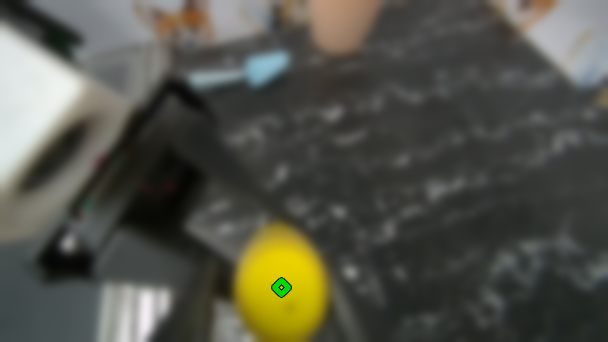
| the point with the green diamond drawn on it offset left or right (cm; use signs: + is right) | 0.3 |
